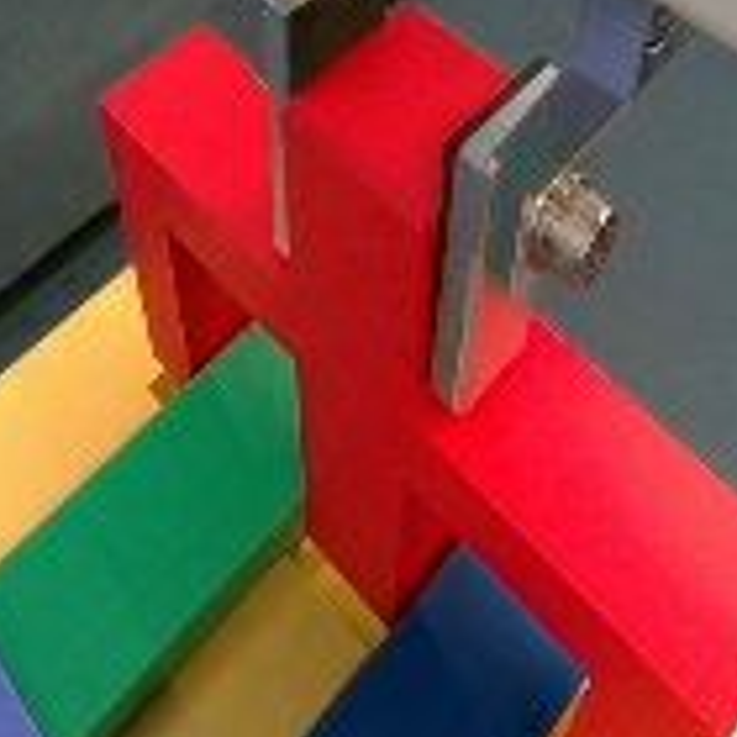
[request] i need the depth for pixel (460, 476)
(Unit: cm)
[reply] 13.7
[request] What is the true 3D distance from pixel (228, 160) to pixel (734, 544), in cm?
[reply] 11.0
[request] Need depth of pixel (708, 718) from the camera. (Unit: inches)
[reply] 4.6
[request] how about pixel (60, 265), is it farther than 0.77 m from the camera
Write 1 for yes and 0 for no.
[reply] 0
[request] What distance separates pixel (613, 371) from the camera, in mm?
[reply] 335
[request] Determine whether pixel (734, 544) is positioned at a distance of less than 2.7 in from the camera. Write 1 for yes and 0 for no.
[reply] 0
